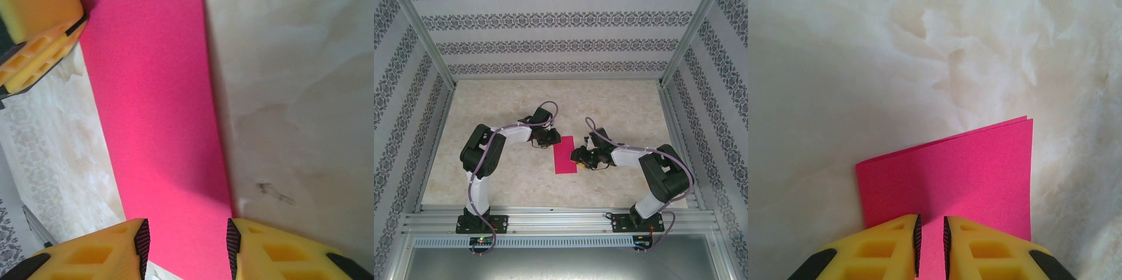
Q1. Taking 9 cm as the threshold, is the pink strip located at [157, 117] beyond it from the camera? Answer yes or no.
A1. Yes.

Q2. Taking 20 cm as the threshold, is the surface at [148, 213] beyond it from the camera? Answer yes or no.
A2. No.

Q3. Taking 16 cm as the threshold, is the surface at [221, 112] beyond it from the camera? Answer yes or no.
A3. No.

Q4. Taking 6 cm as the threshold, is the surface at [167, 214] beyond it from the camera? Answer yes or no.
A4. Yes.

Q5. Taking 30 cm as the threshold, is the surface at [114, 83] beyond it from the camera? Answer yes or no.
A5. No.

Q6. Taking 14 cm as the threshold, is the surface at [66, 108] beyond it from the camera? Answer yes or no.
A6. Yes.

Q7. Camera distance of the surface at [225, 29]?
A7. ~7.5 cm.

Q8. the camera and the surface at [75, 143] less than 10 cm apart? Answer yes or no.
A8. No.

